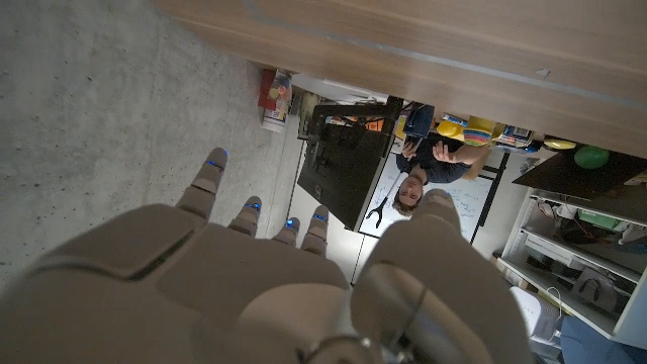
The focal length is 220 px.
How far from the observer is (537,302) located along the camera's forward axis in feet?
5.60

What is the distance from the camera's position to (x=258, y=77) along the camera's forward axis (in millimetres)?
879

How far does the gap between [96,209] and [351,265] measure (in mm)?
2424

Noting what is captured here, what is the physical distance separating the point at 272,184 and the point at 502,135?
4.015 ft

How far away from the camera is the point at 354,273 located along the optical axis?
8.411ft

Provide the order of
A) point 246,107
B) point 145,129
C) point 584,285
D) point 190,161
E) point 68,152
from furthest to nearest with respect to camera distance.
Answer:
point 584,285 > point 246,107 > point 190,161 > point 145,129 > point 68,152

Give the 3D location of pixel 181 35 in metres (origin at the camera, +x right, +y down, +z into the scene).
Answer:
(-0.291, -0.296, 0.473)

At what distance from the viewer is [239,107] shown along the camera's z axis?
799 millimetres

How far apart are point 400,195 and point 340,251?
3.923 ft

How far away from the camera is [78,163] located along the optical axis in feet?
1.12

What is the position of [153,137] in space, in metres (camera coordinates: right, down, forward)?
(-0.341, -0.096, 0.460)

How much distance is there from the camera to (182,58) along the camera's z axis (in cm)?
48.7

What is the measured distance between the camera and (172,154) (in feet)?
1.74

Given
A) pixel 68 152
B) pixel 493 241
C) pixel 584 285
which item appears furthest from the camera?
pixel 493 241

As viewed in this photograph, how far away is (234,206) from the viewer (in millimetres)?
1015

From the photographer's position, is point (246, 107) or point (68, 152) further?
point (246, 107)

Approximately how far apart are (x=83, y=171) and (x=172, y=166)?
0.19 meters

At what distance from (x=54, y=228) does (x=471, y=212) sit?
2539 millimetres

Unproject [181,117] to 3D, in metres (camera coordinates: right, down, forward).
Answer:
(-0.323, -0.151, 0.526)

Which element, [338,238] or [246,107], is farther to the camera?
[338,238]

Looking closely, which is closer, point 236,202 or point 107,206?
point 107,206

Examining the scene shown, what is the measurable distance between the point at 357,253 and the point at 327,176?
1692 millimetres

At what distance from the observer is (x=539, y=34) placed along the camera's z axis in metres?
0.21
